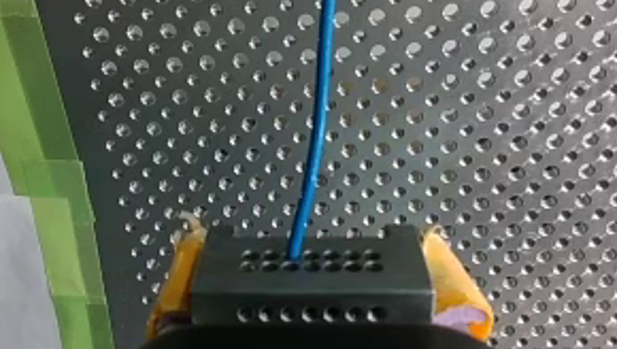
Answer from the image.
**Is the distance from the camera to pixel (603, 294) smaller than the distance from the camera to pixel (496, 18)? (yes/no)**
no

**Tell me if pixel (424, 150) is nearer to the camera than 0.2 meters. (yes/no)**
no

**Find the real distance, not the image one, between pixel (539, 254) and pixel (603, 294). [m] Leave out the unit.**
0.053

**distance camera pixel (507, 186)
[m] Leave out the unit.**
0.396

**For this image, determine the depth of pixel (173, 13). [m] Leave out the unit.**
0.363

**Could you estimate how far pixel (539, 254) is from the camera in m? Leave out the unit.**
0.416

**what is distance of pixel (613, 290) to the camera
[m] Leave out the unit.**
0.423

